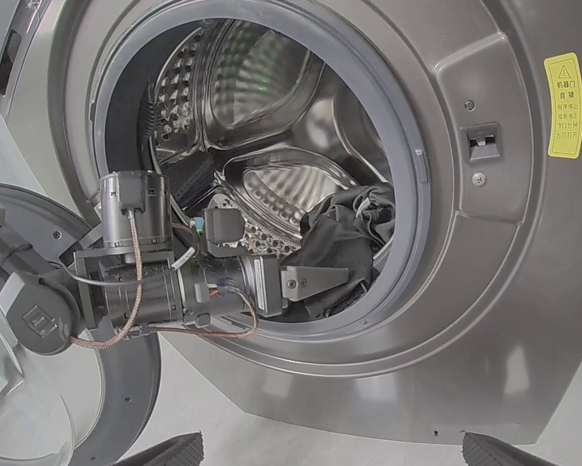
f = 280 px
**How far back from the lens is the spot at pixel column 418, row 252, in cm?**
Somewhere near 18.3 centimeters.

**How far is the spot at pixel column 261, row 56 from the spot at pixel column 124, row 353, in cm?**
roughly 49.9 centimeters

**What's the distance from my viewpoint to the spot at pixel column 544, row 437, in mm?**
About 244 millimeters.

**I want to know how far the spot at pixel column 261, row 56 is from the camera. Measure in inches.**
I'd say 17.9 inches.

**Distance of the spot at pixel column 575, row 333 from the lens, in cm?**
Around 14.9 centimeters.

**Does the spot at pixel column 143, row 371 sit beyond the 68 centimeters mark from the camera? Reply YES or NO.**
NO.

